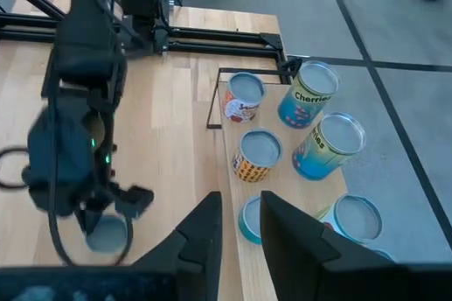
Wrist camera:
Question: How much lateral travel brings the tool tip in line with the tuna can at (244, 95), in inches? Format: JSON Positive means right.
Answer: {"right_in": 1.7}

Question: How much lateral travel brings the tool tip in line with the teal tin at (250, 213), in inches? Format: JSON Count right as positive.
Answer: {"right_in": 1.7}

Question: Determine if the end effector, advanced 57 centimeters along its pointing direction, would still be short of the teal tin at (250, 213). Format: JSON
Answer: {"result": false}

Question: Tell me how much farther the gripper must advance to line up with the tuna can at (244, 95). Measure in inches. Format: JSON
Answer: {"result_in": 14.5}

